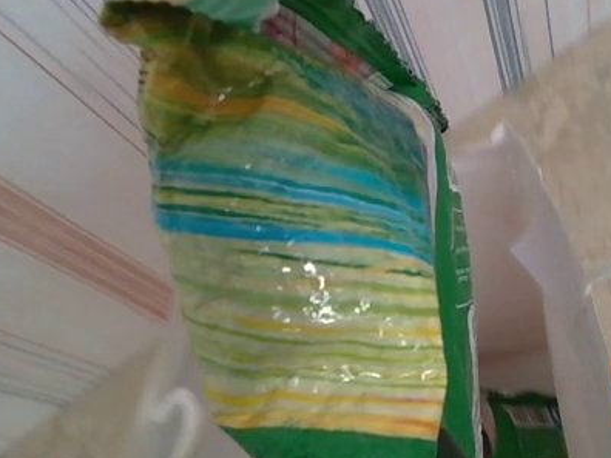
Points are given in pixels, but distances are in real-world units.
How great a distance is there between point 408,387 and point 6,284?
0.418 m

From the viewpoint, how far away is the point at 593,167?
17.52 inches

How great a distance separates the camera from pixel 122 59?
35.1 centimetres

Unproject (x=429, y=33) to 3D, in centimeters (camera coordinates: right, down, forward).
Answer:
(9.0, -14.1, 43.1)

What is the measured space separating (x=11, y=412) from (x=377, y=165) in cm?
54.8

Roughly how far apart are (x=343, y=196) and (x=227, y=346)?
2.3 centimetres

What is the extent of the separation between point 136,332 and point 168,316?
2.9 centimetres

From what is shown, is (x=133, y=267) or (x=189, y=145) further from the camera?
(x=133, y=267)

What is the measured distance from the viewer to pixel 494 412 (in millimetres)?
359

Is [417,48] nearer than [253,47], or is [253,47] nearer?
[253,47]

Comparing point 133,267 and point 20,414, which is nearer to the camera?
point 133,267

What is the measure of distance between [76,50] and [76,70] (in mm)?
12

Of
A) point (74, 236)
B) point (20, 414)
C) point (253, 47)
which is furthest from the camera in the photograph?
point (20, 414)

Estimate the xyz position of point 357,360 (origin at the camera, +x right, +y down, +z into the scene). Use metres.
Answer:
(0.006, 0.016, 0.071)

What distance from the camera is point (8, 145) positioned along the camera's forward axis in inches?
14.19

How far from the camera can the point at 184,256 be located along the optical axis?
0.073 meters

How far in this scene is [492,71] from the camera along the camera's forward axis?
0.487 meters

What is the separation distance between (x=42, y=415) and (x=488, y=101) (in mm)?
481

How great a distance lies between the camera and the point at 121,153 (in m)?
0.395

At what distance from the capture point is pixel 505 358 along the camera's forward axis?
40.8 centimetres

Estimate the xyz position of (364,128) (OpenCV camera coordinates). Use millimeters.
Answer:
(8, -13, 77)

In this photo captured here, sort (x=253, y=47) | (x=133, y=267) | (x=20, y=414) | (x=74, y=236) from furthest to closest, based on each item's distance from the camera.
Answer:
1. (x=20, y=414)
2. (x=133, y=267)
3. (x=74, y=236)
4. (x=253, y=47)

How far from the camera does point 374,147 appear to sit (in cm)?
7.7
